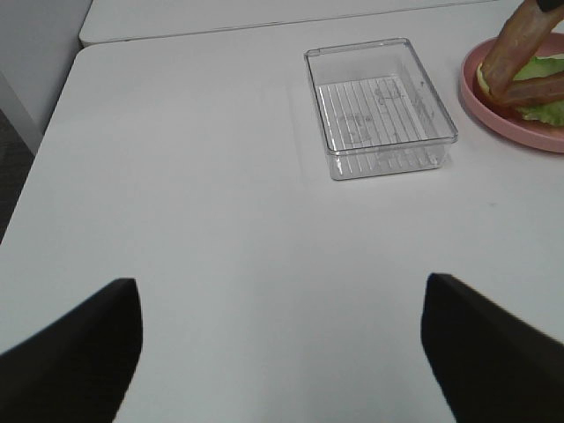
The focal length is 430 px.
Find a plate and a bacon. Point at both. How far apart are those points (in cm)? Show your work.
Plate: pixel (539, 136), depth ≈ 46.5 cm
Bacon: pixel (523, 33), depth ≈ 44.9 cm
Offset across the image ≈ 10.7 cm
Depth offset = 46.5 − 44.9 = 1.6 cm
Total distance = √(offset across the image² + depth offset²) = √(10.7² + 1.6²) = 10.8 cm
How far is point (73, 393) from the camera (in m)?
0.084
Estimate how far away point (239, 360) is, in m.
0.356
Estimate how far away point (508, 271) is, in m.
0.392
